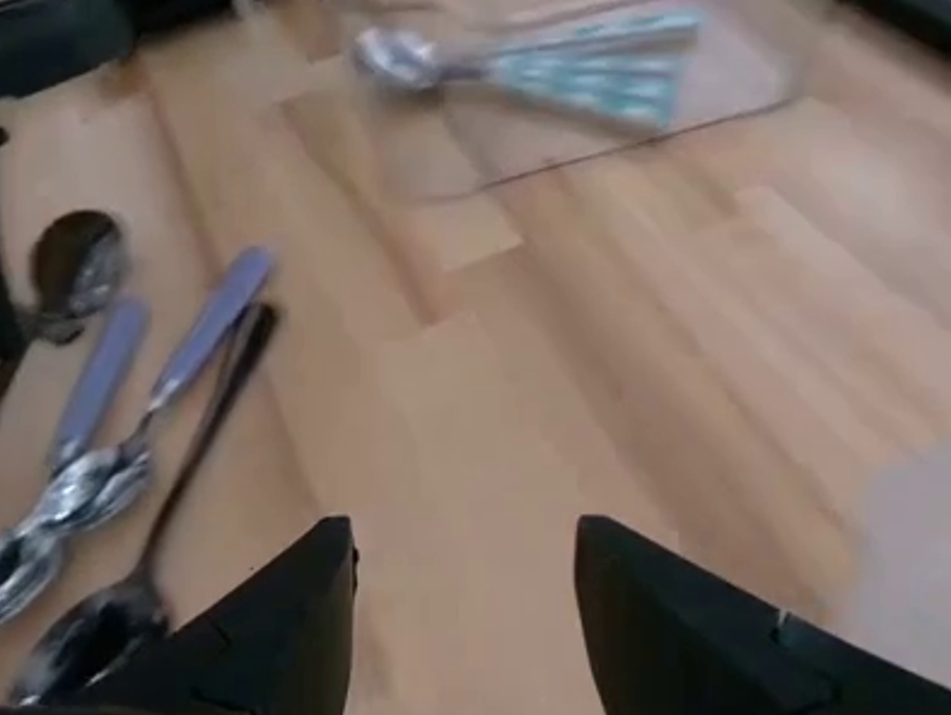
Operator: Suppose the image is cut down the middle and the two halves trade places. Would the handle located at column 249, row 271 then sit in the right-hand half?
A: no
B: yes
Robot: B
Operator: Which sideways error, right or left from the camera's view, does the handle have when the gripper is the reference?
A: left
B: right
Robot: A
